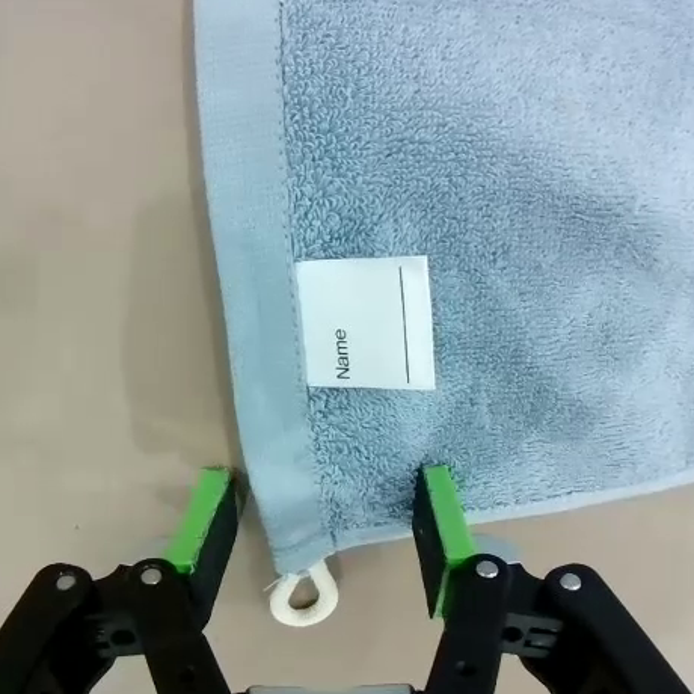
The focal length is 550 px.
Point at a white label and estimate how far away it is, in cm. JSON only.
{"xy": [367, 325], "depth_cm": 13.1}
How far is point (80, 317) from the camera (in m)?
0.130
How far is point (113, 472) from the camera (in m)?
0.146
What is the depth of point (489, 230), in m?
0.127
